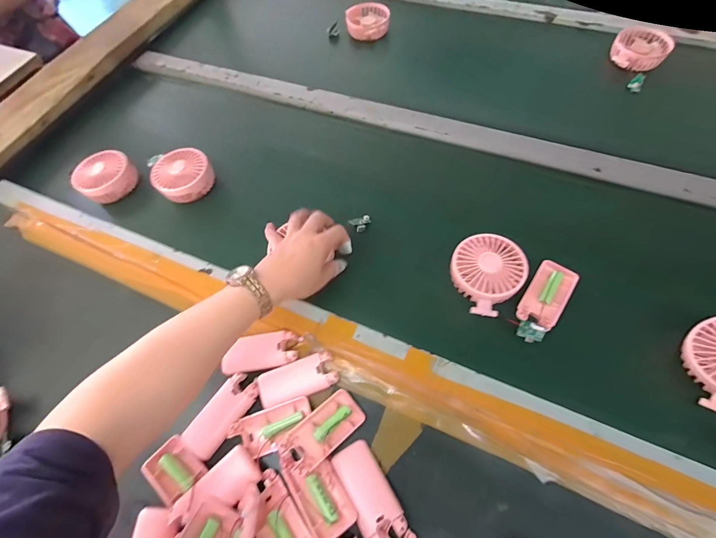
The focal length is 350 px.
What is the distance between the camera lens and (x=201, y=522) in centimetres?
33.8

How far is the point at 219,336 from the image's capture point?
1.115ft

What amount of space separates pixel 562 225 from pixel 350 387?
40.9cm

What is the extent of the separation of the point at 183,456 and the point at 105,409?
5.96 inches

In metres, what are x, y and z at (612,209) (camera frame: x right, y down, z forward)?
(0.372, -0.087, 0.506)

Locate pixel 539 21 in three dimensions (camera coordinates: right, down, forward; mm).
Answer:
(366, -498, 698)

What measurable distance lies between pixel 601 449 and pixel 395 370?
22.4 centimetres

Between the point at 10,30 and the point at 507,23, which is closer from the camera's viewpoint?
the point at 507,23

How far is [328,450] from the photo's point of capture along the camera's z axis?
375 millimetres

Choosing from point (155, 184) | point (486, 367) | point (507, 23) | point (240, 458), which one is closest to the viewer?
point (240, 458)

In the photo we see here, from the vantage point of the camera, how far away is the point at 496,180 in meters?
0.58

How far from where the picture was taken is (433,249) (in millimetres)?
637

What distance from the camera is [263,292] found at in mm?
364

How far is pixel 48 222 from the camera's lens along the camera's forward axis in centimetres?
55.5

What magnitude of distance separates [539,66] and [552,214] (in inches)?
14.67

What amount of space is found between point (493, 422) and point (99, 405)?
37.7cm

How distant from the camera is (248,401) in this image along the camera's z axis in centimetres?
41.5

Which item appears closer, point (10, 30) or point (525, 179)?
point (525, 179)

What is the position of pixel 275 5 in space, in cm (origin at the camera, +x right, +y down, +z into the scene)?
(-21.4, -68.3, 89.8)

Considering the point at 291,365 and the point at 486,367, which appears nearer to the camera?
the point at 291,365

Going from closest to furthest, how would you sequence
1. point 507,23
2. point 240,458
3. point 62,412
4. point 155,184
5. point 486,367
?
point 62,412, point 240,458, point 155,184, point 486,367, point 507,23

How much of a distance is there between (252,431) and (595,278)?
1.720 ft

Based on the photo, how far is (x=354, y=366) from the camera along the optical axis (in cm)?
43.5
